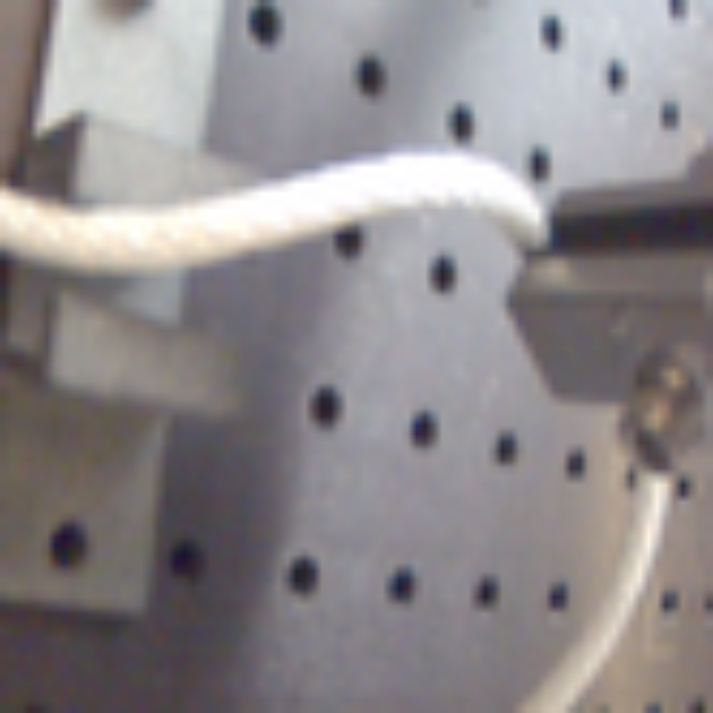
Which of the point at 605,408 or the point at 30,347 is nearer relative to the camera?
the point at 30,347

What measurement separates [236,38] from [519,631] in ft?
0.398

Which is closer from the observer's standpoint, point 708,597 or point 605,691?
point 605,691

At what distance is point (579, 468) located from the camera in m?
0.223

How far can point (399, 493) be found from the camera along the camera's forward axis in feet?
0.606

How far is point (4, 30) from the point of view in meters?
0.133

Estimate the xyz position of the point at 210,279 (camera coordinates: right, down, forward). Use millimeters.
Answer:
(-26, -10, 157)

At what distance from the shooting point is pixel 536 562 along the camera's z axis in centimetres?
21.1

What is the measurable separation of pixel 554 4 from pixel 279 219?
0.378 feet

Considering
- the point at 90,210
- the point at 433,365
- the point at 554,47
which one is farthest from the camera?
the point at 554,47

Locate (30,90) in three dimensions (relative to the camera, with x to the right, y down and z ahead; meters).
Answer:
(-0.052, -0.032, 0.136)

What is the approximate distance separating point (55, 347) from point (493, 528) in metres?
0.117

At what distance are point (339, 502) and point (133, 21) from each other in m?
0.079

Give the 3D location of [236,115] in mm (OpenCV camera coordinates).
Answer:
(-22, -32, 159)

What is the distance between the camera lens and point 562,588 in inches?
8.69

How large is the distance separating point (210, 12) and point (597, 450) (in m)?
0.128

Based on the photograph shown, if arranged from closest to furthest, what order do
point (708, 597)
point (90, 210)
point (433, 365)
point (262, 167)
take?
point (90, 210) < point (262, 167) < point (433, 365) < point (708, 597)

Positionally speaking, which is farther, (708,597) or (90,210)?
(708,597)

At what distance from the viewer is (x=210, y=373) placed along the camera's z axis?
0.415 feet

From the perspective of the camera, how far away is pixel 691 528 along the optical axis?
0.250m

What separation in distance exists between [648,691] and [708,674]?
3.3cm

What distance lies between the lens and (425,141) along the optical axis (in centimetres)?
18.4

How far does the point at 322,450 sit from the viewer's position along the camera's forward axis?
6.81 inches
